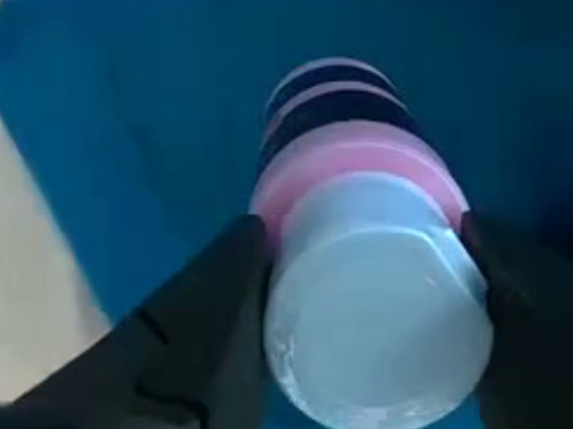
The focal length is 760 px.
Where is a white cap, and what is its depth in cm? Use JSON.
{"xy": [376, 315], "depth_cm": 8.5}
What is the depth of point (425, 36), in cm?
26.6
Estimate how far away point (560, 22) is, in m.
0.26
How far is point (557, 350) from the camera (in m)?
0.07
